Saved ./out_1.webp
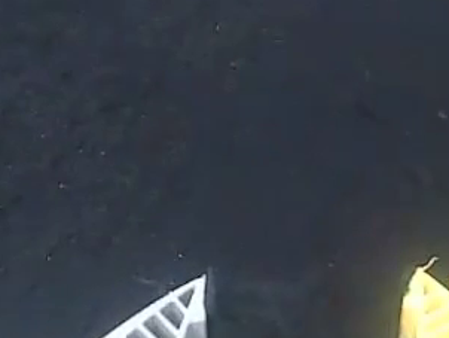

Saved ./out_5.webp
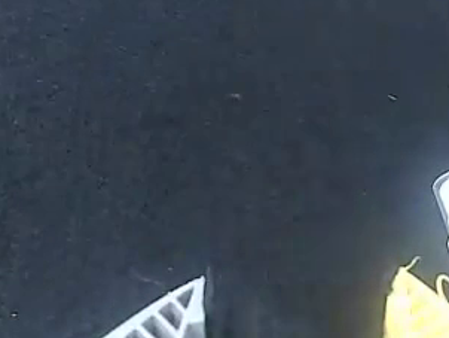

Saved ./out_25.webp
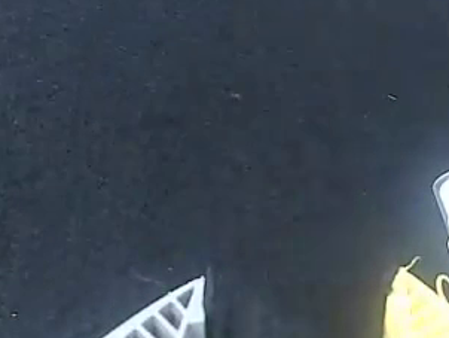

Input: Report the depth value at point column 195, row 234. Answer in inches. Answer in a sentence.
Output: The distance from the camera to point column 195, row 234 is 9.6 inches.
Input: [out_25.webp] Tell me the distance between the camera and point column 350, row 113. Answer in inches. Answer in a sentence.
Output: Relative to the camera, point column 350, row 113 sits at a depth of 11.0 inches.
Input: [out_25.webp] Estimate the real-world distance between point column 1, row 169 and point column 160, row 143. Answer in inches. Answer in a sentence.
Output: The distance from point column 1, row 169 to point column 160, row 143 is 2.3 inches.
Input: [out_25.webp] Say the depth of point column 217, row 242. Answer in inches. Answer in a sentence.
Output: Looking through the camera, point column 217, row 242 is about 9.6 inches away.
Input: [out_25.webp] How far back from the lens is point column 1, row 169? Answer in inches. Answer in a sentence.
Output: The image puts point column 1, row 169 at a depth of 10.0 inches.
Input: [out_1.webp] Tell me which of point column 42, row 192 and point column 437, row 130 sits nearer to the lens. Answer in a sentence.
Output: Of the two, point column 42, row 192 and point column 437, row 130, the one nearest the camera is point column 42, row 192.
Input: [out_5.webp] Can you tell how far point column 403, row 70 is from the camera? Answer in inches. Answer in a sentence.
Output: Point column 403, row 70 has a depth from the camera of 11.6 inches.
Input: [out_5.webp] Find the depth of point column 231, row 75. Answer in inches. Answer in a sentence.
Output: The range from the camera to point column 231, row 75 is 11.3 inches.
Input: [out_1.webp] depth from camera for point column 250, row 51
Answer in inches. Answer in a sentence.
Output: The estimated depth of point column 250, row 51 from the camera is 10.0 inches.
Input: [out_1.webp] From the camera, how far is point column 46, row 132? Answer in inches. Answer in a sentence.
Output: The estimated depth of point column 46, row 132 from the camera is 9.0 inches.
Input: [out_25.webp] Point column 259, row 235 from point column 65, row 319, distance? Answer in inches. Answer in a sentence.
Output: The actual distance between point column 259, row 235 and point column 65, row 319 is close to 2.8 inches.
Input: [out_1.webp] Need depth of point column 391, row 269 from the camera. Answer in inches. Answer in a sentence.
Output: Point column 391, row 269 appears at a camera distance of 9.1 inches.
